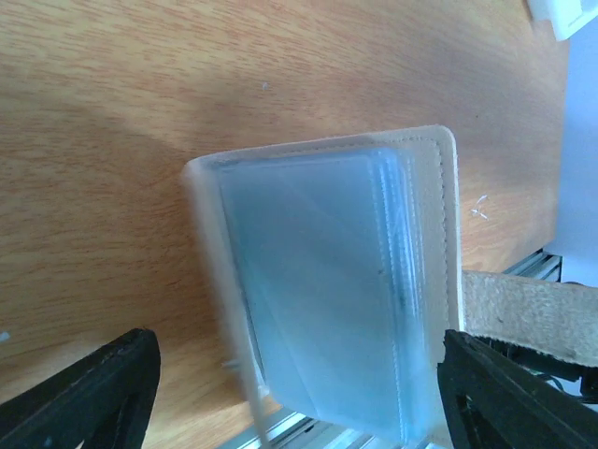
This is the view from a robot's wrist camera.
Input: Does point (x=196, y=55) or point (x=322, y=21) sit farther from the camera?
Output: point (x=322, y=21)
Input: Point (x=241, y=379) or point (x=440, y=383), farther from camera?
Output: point (x=241, y=379)
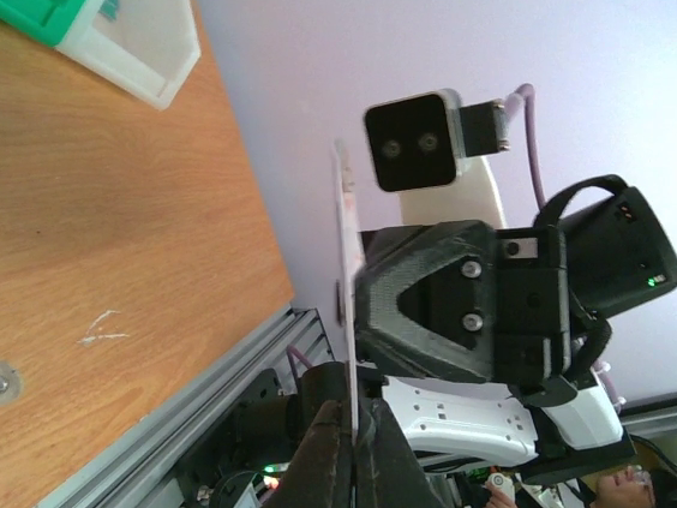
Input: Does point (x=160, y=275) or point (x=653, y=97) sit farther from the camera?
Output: point (x=653, y=97)
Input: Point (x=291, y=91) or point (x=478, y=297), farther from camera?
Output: point (x=291, y=91)
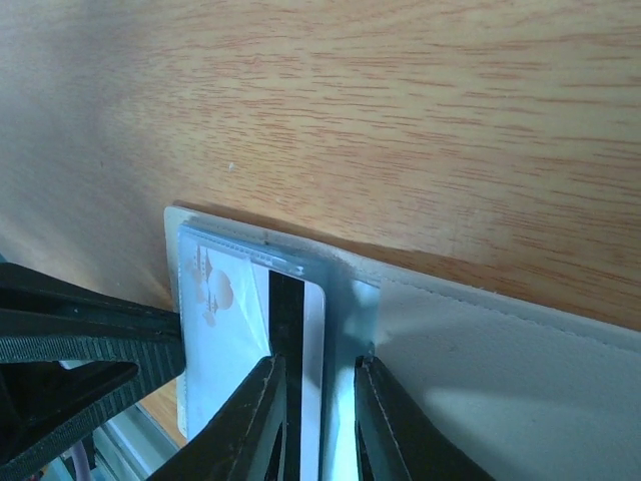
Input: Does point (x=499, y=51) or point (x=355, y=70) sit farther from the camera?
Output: point (x=355, y=70)
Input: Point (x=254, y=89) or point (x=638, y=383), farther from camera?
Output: point (x=254, y=89)
